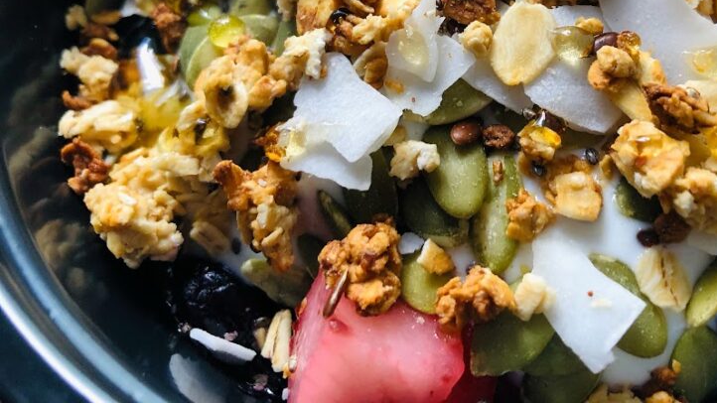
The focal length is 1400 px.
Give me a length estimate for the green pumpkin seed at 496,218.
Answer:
Approximately 0.013m.
